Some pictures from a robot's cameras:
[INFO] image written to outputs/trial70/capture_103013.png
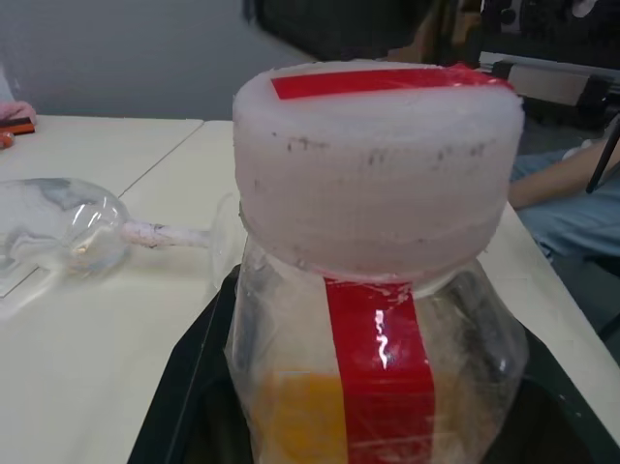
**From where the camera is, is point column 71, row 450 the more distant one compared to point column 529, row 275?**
No

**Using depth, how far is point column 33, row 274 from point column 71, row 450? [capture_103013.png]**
0.164 m

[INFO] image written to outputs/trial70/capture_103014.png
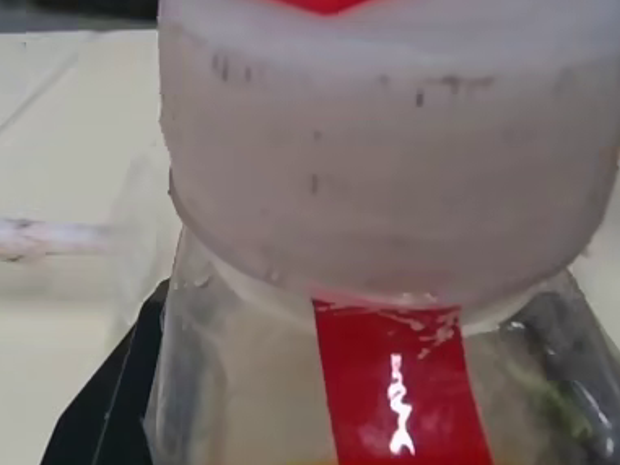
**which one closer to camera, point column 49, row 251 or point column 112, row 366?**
Point column 112, row 366

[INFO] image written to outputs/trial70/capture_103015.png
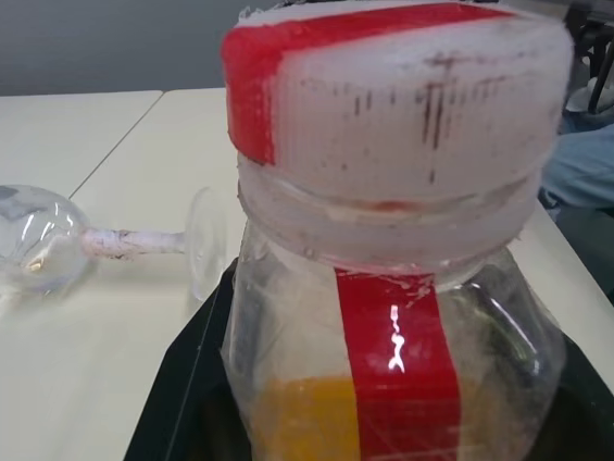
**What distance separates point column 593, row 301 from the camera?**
0.249 m

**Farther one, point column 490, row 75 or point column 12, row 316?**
Point column 12, row 316

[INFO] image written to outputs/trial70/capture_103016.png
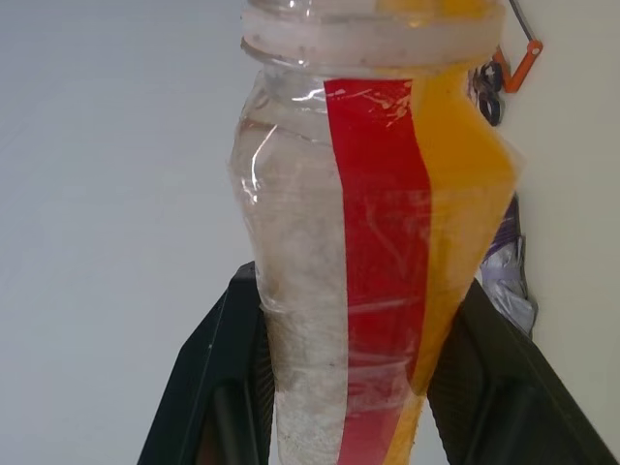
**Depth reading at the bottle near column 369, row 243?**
0.058 m

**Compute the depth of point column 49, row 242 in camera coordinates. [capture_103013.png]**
0.259 m

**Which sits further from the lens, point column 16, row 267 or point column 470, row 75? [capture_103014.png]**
Point column 16, row 267

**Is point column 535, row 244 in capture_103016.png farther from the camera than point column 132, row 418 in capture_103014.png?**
Yes

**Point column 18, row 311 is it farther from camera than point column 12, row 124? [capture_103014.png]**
No

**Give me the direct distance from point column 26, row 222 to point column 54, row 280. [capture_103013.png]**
0.047 m

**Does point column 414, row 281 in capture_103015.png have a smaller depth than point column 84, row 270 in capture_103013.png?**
Yes

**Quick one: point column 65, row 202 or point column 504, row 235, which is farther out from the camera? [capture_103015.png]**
Point column 65, row 202

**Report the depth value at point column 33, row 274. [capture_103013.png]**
0.287 m

